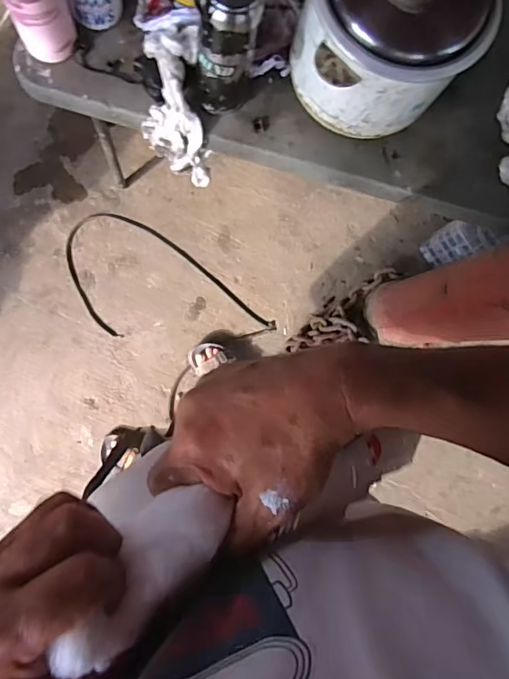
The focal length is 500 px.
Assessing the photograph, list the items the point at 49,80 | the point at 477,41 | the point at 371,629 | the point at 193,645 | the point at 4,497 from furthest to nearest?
1. the point at 4,497
2. the point at 49,80
3. the point at 477,41
4. the point at 193,645
5. the point at 371,629

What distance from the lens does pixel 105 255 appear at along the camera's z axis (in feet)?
4.591

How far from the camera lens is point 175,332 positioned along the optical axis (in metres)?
1.401

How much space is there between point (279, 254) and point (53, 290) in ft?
2.122

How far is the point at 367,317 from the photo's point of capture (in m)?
1.389

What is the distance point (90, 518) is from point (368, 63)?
0.609m

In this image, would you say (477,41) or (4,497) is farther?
(4,497)

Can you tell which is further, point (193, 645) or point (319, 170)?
point (319, 170)

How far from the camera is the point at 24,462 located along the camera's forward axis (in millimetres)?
1348

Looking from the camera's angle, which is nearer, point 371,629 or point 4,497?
point 371,629

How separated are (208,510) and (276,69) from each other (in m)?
0.722

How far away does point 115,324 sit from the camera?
1389mm

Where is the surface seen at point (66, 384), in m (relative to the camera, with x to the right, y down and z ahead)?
(-0.519, 0.121, 1.374)

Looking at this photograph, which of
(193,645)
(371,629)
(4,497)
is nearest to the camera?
(371,629)

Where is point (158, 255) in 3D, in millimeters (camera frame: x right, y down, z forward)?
(-275, -242, 1420)

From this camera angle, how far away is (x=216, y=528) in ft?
0.901

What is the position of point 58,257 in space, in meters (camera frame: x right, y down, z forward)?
(-0.550, -0.230, 1.377)

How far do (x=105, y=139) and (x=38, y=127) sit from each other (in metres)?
0.449

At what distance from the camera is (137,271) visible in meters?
1.414

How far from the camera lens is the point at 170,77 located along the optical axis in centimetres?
71.4

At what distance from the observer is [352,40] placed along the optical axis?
0.611 m

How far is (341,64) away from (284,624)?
2.029ft

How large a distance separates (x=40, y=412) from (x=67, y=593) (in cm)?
123.7
